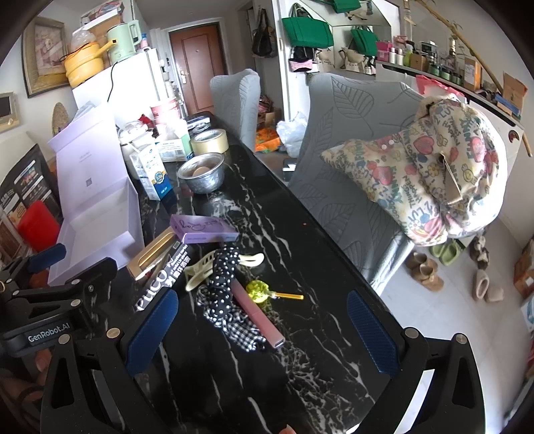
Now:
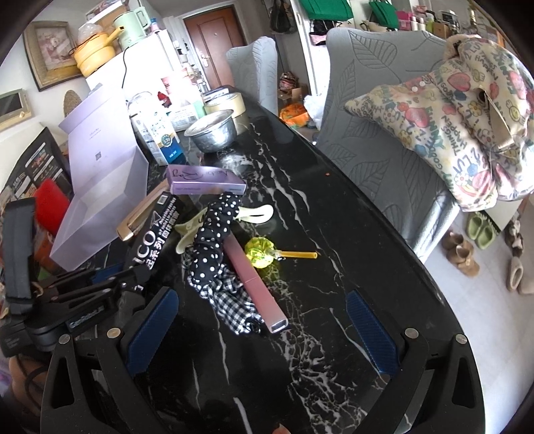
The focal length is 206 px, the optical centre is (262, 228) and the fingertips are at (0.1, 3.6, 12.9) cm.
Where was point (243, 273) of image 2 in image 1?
[249, 308]
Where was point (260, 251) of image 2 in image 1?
[259, 291]
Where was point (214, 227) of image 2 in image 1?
[225, 275]
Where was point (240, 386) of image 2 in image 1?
[251, 388]
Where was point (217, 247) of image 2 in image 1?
[229, 290]
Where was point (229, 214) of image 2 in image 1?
[233, 263]
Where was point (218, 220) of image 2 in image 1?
[227, 269]
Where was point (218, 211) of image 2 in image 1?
[225, 261]
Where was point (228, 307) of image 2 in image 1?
[240, 333]
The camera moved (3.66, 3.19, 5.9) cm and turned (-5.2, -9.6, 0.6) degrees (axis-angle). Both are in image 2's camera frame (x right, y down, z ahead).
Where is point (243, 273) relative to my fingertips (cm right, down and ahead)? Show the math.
Same point in image 1: (249, 308)
Lens distortion: small
With the camera's turn undone = (249, 308) rotated by (5.2, 9.6, -0.6) degrees = (284, 287)
Shift in x = 284 - 243 = 41 px
Pixels from centre = 284 - 262 = 22 px
Depth = (focal length × move right - pixels from centre × move ahead) / shift = (206 × 3.66 - 22 × 5.9) / 41 = (753.96 - 129.8) / 41 = 624.16 / 41 = 15.2 cm
Right of the camera = (x - centre x) × depth / focal length = (243 - 262) × 15.2 / 206 = -1.4 cm
Down from the camera = (y - centre y) × depth / focal length = (273 - 228) × 15.2 / 206 = 3.3 cm
From the fingertips = (right, down, depth) - fingertips = (-1.4, 3.3, 15.2) - (0.1, 3.6, 12.9) = (-1.5, -0.3, 2.3) cm
Would closing now pinch that exact spot? no
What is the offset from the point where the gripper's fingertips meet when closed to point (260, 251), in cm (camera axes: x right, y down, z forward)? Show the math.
Same point in image 1: (259, 291)
Lens distortion: small
With the camera's turn undone = (259, 291) rotated by (5.2, 9.6, -0.6) degrees = (294, 271)
Shift in x = 294 - 260 = 34 px
Pixels from centre = 294 - 262 = 32 px
Depth = (focal length × move right - pixels from centre × move ahead) / shift = (206 × 3.66 - 32 × 5.9) / 34 = (753.96 - 188.8) / 34 = 565.16 / 34 = 16.6 cm
Right of the camera = (x - centre x) × depth / focal length = (260 - 262) × 16.6 / 206 = -0.2 cm
Down from the camera = (y - centre y) × depth / focal length = (251 - 228) × 16.6 / 206 = 1.9 cm
From the fingertips = (right, down, depth) - fingertips = (-0.2, 1.9, 16.6) - (0.1, 3.6, 12.9) = (-0.3, -1.7, 3.7) cm
Would closing now pinch that exact spot? no
